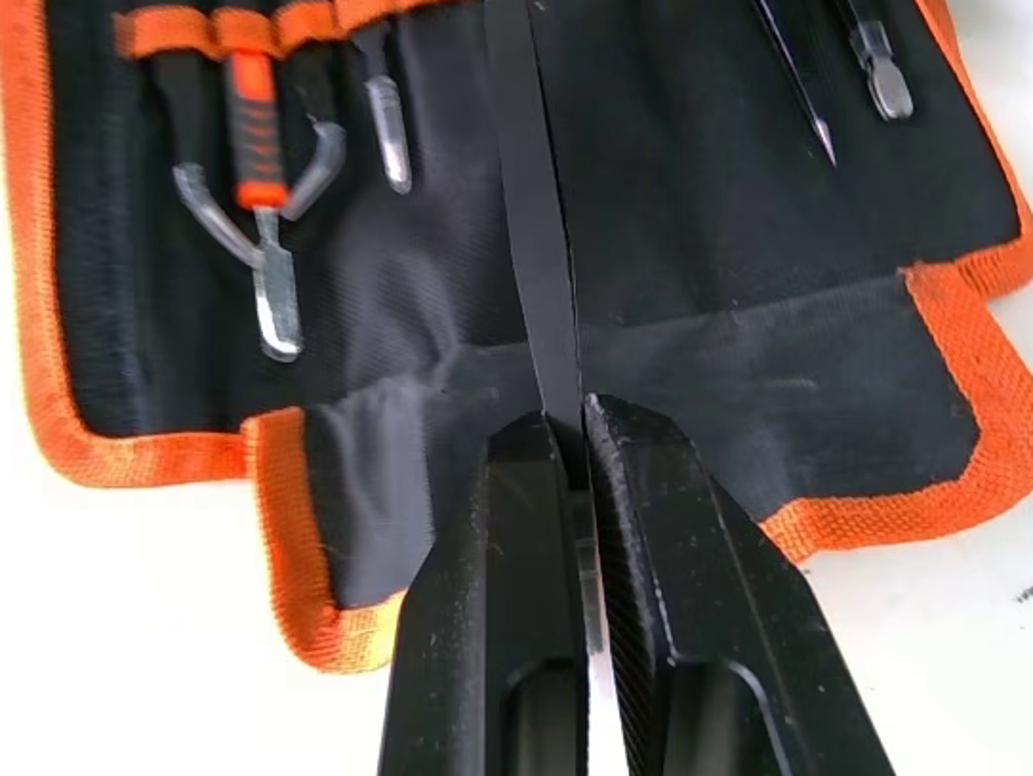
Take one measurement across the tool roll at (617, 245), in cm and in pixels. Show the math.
Real size ≈ 19.8 cm
Opposite edges: (19, 298), (1027, 210)
Apparent size = √((1027 − 19)² + (298 − 210)²) = 1012 px
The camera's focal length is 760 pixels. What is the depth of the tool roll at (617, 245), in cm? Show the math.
Depth = focal length × real size / apparent size = 760 × 19.8 / 1012 = 14.9 cm
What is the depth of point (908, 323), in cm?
14.1
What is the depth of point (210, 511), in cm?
13.9
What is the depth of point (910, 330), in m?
0.141
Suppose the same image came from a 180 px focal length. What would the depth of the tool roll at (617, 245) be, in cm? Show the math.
Depth = focal length × real size / apparent size = 180 × 19.8 / 1012 = 3.5 cm
